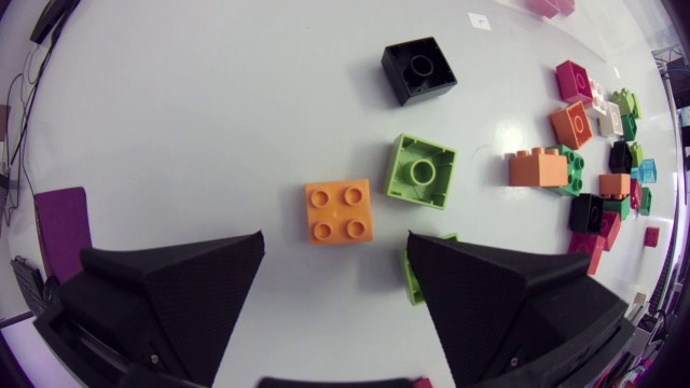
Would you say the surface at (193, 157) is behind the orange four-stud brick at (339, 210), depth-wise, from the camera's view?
yep
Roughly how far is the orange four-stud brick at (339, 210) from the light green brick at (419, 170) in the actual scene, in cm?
4.7
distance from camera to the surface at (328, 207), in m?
0.117
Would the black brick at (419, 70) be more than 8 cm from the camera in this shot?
yep
